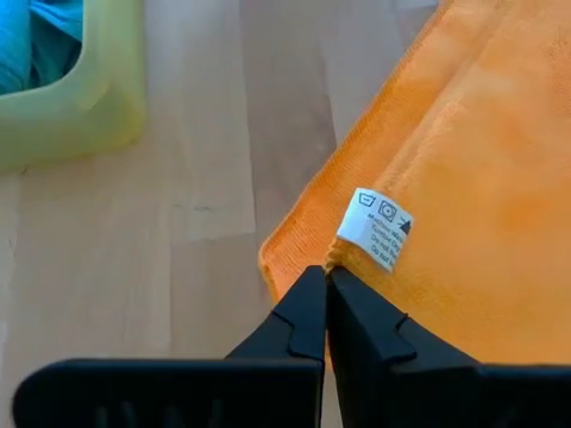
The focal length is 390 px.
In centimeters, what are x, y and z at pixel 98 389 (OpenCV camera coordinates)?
(-1.7, 1.6, 3.5)

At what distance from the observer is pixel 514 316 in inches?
6.28

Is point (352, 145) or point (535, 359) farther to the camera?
point (352, 145)

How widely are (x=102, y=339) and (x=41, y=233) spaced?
0.074 meters

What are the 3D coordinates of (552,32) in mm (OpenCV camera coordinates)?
(140, -95, 198)

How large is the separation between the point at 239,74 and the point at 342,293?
0.601 ft

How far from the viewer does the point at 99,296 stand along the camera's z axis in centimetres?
20.3

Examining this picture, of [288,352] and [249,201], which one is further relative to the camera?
[249,201]

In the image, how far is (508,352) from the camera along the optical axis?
15.5cm

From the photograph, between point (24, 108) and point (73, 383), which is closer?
point (73, 383)

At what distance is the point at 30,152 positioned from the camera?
0.714 ft

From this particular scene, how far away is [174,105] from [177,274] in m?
0.102

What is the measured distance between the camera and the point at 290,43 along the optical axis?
9.15 inches

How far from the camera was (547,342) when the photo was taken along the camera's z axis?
0.156 metres

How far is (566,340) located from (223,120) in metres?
0.198

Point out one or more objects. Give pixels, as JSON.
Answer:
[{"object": "white care label", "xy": [377, 228]}]

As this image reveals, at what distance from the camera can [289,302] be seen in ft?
0.257

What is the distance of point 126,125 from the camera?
0.712ft
